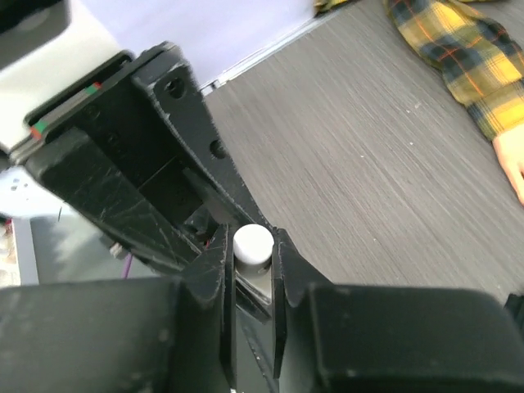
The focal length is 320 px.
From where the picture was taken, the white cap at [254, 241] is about 0.126 m away.
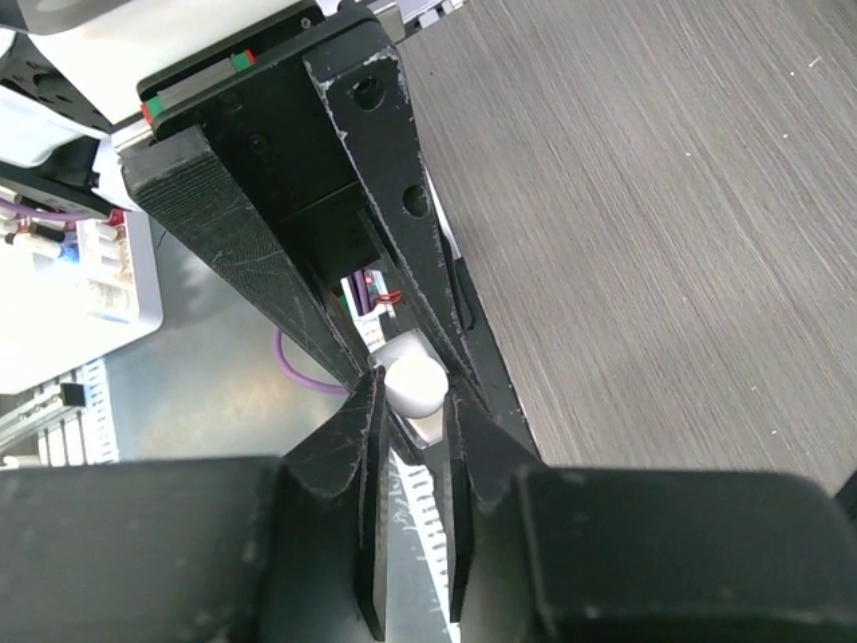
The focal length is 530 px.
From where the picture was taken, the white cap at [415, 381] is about 0.130 m away.
